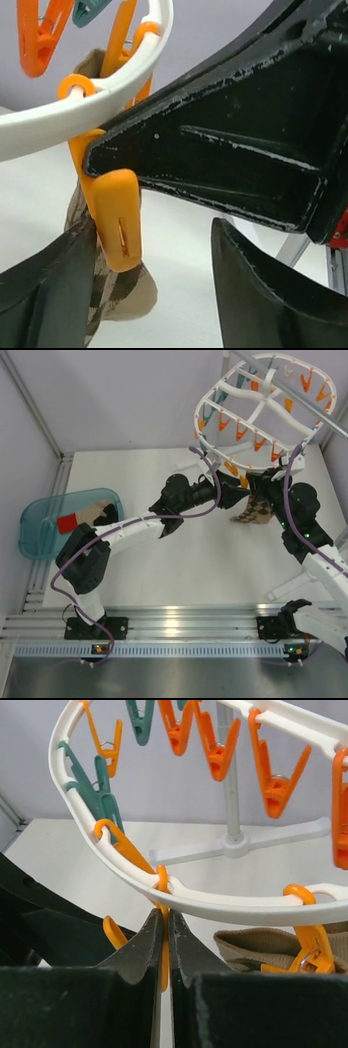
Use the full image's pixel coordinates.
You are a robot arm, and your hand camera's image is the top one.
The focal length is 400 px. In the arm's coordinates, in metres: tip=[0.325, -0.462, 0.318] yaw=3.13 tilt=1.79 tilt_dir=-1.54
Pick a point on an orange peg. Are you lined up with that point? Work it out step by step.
Orange peg: at (114, 223)
Where the gripper would land if it went straight down: (152, 229)
Offset right in the image ≈ -0.015 m
Offset up in the image ≈ -0.014 m
Image right, in the arm's axes = (cos(yaw), sin(yaw)) = (cos(3.13), sin(3.13)) = (-1.000, 0.012)
Image up, in the arm's axes = (-sin(yaw), cos(yaw)) = (-0.012, -1.000)
Move = offset right × image right + offset up × image up = -0.015 × (-1.000, 0.012) + (-0.014) × (-0.012, -1.000) = (0.015, 0.014) m
Target = tip + move = (0.325, -0.462) + (0.015, 0.014) = (0.340, -0.448) m
Length of the move = √(0.015² + 0.014²) = 0.021 m
Lined up (within 0.02 m)? 0.021 ≥ 0.02, so no
